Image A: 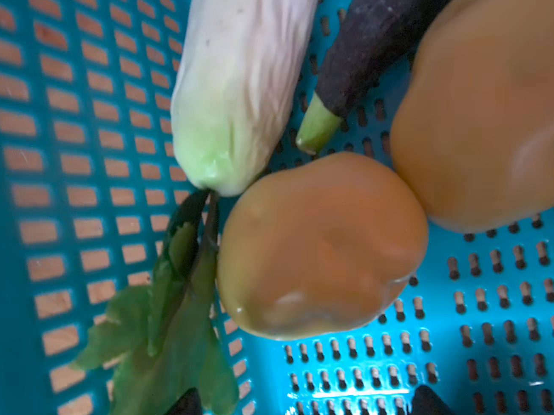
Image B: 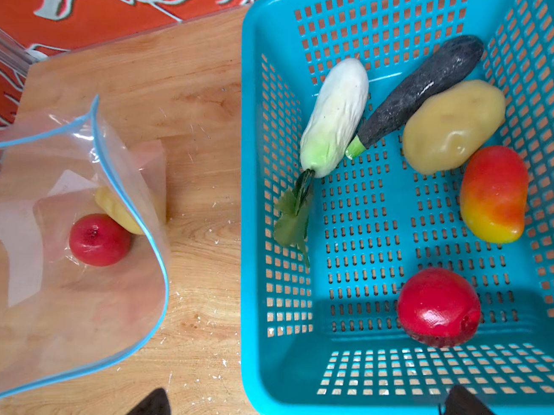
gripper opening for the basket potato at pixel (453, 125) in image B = 6.3 centimetres
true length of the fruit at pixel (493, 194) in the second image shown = 7.8 centimetres
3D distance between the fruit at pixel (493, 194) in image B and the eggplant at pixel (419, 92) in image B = 12.4 centimetres
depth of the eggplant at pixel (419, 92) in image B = 29.0 centimetres
